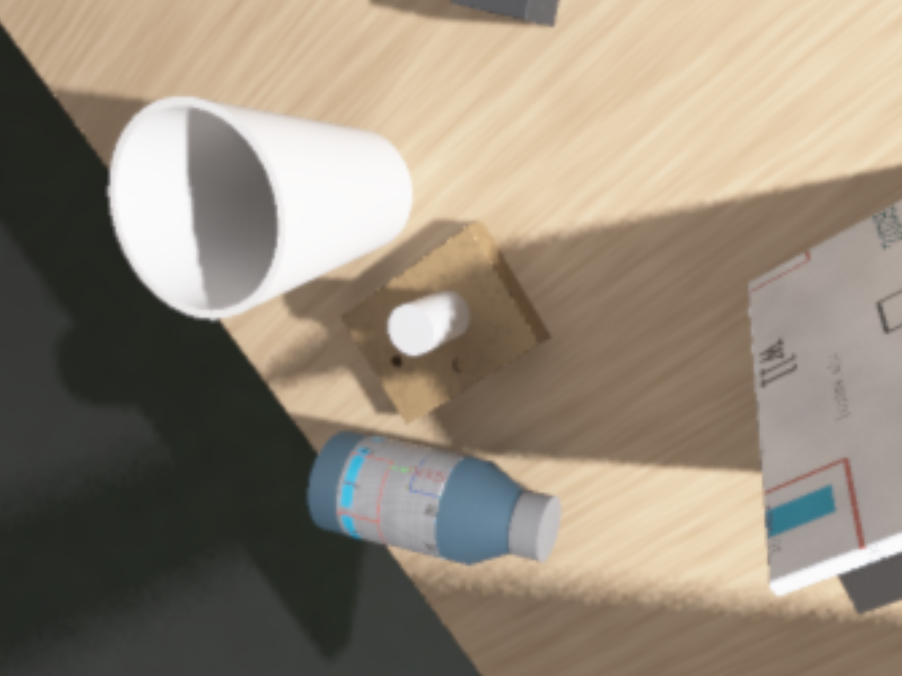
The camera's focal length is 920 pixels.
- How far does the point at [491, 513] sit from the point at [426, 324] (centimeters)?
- 9 centimeters.
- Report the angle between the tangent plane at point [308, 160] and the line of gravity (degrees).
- 6°.
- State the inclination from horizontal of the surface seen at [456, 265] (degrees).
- 0°.
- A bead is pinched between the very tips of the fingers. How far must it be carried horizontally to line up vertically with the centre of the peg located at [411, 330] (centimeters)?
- 16 centimeters.
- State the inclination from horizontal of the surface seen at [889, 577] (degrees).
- 0°.
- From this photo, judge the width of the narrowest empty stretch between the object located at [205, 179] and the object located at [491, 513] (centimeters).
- 8 centimeters.
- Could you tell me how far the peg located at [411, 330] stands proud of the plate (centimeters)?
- 3 centimeters.
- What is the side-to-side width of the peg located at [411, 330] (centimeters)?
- 2 centimeters.
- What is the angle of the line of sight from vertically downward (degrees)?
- 30°.
